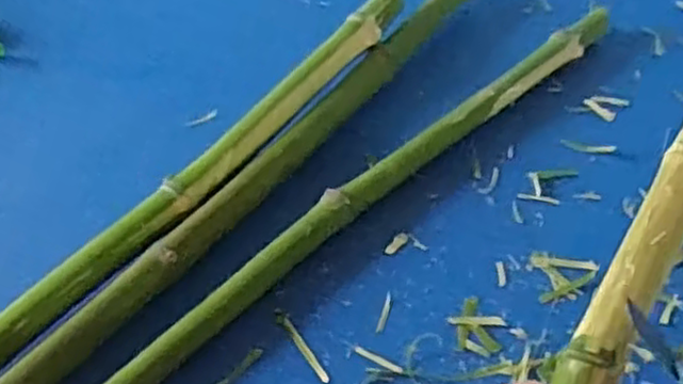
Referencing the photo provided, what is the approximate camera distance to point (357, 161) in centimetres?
43.8

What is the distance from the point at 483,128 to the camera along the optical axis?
17.90 inches

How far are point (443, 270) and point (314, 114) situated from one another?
11.2 cm

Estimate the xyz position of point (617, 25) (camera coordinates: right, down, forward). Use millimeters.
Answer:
(169, -101, 521)

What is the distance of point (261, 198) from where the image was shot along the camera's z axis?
0.403 metres

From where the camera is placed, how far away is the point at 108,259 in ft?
1.171

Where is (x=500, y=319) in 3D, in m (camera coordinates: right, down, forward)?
(0.075, 0.062, 0.371)

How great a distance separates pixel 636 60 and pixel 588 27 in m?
0.036

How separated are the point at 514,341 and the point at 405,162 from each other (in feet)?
0.364

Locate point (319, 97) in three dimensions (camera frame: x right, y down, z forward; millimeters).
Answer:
(-14, -51, 434)

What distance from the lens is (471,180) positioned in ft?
1.412

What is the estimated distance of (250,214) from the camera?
397 millimetres

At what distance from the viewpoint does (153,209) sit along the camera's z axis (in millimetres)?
377

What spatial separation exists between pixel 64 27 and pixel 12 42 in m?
0.035

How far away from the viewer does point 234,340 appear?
1.157ft

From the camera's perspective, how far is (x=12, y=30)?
485 mm
